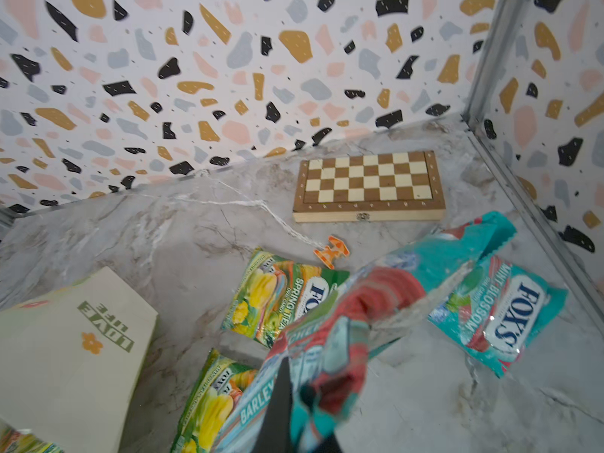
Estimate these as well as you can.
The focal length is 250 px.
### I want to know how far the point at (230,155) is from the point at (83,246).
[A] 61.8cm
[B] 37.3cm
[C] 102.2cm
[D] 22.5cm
[B] 37.3cm

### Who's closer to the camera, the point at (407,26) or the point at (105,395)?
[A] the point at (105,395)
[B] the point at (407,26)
[A] the point at (105,395)

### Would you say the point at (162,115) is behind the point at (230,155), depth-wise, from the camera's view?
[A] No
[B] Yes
[A] No

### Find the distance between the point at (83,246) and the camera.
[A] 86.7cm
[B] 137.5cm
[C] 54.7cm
[C] 54.7cm

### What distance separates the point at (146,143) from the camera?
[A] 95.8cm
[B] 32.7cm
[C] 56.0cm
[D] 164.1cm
[C] 56.0cm

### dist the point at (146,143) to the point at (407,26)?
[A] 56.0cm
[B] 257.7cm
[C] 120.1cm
[A] 56.0cm

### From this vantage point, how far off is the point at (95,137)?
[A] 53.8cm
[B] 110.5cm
[A] 53.8cm

